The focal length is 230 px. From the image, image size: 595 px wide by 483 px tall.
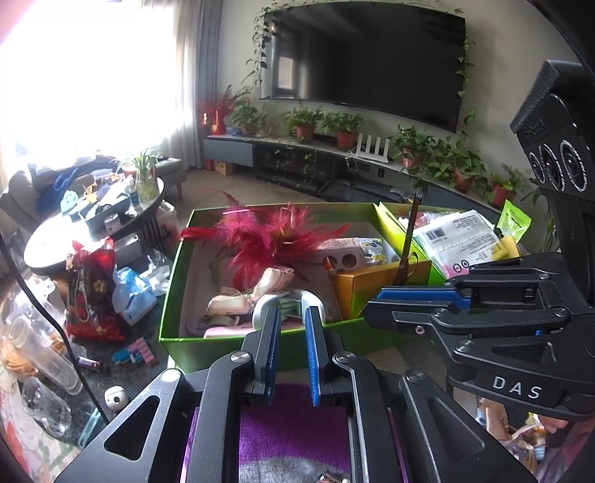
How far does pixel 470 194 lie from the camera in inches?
42.73

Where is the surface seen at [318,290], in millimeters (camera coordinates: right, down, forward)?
(22, 36, 223)

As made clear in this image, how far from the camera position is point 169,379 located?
6.2 centimetres

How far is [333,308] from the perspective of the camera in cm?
20.2

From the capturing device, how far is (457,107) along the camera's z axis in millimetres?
957

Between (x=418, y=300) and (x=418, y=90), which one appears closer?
(x=418, y=300)

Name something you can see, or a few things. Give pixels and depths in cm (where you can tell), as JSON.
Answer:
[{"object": "green box", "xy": [175, 297], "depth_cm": 18.5}, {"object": "red feather toy", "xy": [275, 230], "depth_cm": 22.7}, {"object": "red snack bag", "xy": [93, 294]}, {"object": "yellow carton", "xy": [372, 286], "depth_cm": 18.3}, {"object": "cable", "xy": [53, 323]}, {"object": "grey-white folding mirror", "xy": [294, 301]}]

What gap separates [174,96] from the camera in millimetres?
1718

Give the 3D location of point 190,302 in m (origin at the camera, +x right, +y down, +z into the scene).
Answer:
(-0.109, 0.050, 0.217)

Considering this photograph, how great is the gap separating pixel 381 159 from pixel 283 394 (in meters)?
1.543

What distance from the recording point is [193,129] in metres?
2.009

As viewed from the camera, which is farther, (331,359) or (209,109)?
(209,109)

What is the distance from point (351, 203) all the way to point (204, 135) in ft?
7.635

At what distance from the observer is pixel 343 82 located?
4.255ft

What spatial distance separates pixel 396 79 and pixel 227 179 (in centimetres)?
170.0

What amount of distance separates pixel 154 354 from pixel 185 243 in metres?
0.294

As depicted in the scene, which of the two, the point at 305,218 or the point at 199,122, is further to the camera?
the point at 199,122

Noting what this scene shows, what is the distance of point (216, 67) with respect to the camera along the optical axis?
173.9cm
